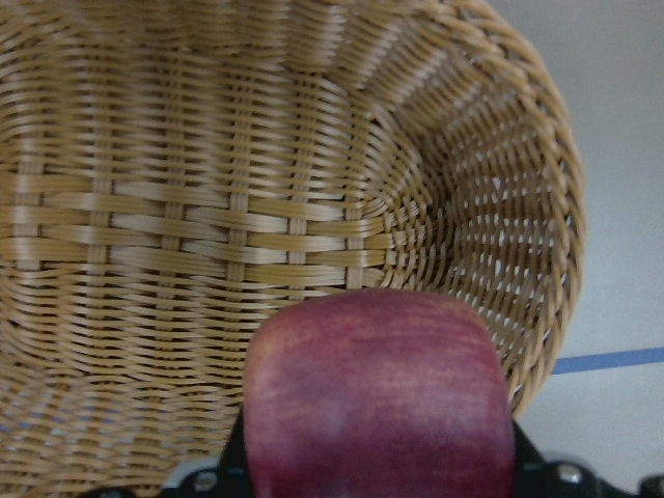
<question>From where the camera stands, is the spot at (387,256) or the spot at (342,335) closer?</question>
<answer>The spot at (342,335).</answer>
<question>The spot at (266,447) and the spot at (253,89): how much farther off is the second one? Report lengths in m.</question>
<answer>0.102 meters.</answer>
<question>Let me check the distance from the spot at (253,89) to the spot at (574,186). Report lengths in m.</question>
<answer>0.155 meters.</answer>
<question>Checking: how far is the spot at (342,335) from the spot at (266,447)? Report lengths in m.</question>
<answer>0.039 meters.</answer>
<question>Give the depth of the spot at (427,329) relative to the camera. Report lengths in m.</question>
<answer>0.150 meters.</answer>
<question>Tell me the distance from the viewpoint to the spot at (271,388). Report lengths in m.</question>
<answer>0.145 meters.</answer>
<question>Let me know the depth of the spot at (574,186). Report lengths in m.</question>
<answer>0.209 meters.</answer>
